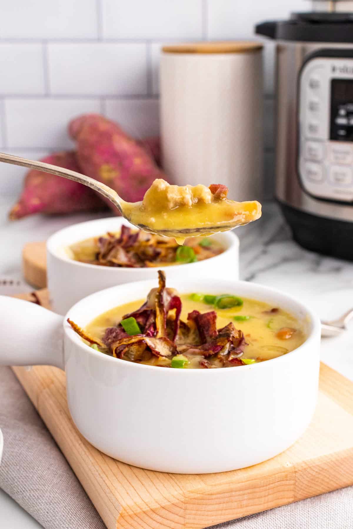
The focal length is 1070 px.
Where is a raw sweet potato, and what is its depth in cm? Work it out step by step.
Pixel: (113, 156)
Edge pixels: (73, 120), (147, 188)
Apparent size = sqrt((147 - 73)**2 + (188 - 120)**2) = 100 px
True size ~ 10.1 cm
Distance = focal length * true size / apparent size = 1070 * 10.1 / 100 = 108.1 cm
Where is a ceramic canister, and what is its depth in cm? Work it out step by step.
Pixel: (213, 116)
Edge pixels: (205, 43), (231, 198)
Apparent size = sqrt((231 - 205)**2 + (198 - 43)**2) = 157 px
True size ~ 15.9 cm
Distance = focal length * true size / apparent size = 1070 * 15.9 / 157 = 108.4 cm
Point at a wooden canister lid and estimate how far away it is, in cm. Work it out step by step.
Pixel: (214, 47)
Edge pixels: (162, 48), (262, 46)
Apparent size = sqrt((262 - 162)**2 + (48 - 46)**2) = 100 px
True size ~ 9.9 cm
Distance = focal length * true size / apparent size = 1070 * 9.9 / 100 = 105.9 cm
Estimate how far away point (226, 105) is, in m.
1.061
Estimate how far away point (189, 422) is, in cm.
64.4
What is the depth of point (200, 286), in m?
0.772
